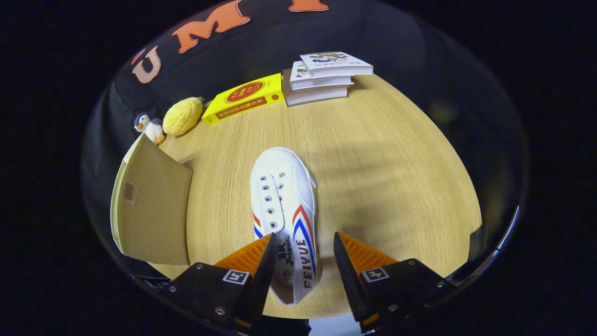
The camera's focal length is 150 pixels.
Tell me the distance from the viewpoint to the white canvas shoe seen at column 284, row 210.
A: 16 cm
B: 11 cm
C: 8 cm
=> A
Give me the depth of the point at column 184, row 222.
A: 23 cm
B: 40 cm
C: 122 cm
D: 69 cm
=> A
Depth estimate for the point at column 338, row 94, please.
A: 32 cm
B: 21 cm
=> A
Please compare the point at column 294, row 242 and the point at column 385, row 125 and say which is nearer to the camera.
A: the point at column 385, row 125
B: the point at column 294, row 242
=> B
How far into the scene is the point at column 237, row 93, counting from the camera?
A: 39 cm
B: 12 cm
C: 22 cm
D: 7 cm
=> A
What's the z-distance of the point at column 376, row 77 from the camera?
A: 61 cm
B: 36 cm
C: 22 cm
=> B
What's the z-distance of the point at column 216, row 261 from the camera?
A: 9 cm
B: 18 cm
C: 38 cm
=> B
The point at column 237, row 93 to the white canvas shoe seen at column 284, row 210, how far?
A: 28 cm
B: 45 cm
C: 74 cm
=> B
